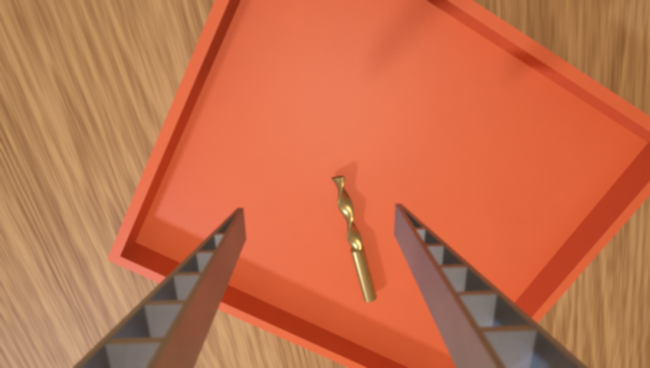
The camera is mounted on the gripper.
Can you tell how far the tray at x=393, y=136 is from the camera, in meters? 0.202 m
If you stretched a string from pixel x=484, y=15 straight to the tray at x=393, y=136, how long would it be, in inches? 2.8 in
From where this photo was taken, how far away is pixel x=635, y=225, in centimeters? 22.2 cm
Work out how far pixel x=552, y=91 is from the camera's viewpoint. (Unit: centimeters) 19.4 cm
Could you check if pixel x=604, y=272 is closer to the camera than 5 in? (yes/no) no
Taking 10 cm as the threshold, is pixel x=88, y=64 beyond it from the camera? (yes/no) yes
